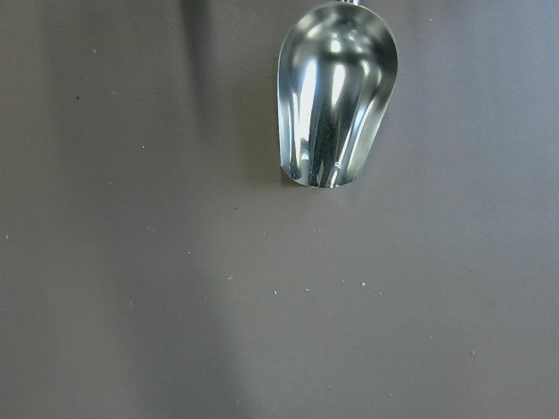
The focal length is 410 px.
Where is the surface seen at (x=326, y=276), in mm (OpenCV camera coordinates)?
(43, 61, 373)

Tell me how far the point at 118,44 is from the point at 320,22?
176 millimetres

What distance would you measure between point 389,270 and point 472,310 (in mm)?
86

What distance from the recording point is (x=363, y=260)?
373mm

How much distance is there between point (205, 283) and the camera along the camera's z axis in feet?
1.209

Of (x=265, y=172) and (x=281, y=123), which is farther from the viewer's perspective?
(x=265, y=172)

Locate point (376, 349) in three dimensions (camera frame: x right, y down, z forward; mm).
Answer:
(89, 127, 377)

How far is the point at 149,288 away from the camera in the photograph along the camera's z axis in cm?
36.7

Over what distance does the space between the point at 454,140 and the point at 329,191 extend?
12.2 cm

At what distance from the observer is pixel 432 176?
373 mm

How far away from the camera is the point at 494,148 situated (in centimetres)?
37.4

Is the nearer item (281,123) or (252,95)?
(281,123)

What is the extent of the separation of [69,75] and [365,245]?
11.85 inches

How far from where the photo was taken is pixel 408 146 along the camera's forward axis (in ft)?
1.218

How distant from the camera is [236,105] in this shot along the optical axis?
365 millimetres

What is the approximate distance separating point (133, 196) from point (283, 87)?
0.528 ft

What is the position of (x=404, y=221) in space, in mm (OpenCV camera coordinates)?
(113, 11, 373)

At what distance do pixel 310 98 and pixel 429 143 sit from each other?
0.117 meters

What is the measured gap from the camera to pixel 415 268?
0.375m

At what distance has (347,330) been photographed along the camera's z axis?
14.76 inches

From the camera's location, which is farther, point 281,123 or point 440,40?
point 440,40
